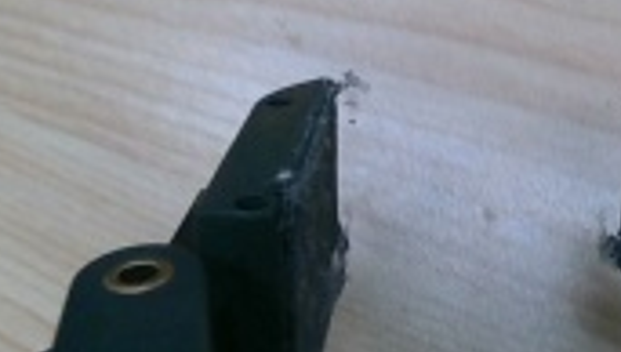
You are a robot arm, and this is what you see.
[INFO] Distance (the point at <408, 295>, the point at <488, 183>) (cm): 2.1
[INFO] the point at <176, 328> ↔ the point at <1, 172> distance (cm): 8.0
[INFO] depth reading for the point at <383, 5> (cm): 13.8
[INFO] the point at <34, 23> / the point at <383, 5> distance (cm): 6.2
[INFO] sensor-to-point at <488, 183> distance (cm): 11.9
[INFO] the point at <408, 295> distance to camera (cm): 11.4
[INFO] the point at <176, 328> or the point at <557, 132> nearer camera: point at <176, 328>
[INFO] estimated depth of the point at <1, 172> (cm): 13.3
